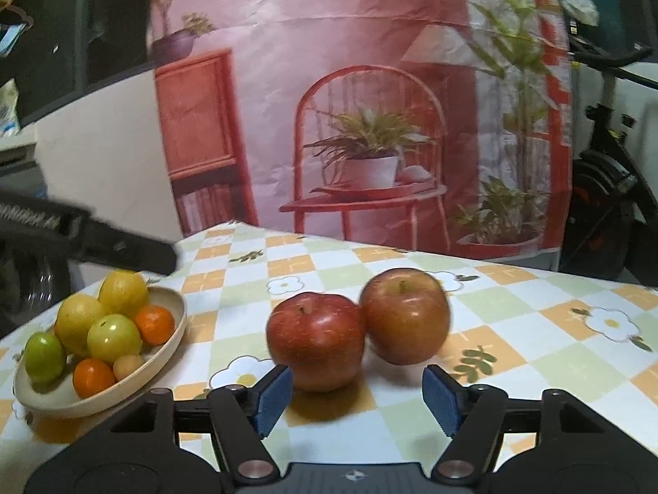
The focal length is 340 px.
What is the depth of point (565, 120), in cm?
87.1
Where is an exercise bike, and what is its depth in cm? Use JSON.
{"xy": [604, 242], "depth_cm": 95.6}
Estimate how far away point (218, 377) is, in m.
0.229
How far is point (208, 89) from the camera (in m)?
0.658
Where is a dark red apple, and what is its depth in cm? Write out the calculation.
Location: (315, 333)
Opposite edges: (266, 338), (364, 345)
Apparent size = sqrt((364 - 266)**2 + (345 - 338)**2) = 98 px
Real size ~ 5.7 cm
Depth = focal length * real size / apparent size = 340 * 5.7 / 98 = 19.8 cm
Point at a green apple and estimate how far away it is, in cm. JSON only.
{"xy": [114, 337], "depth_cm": 21.1}
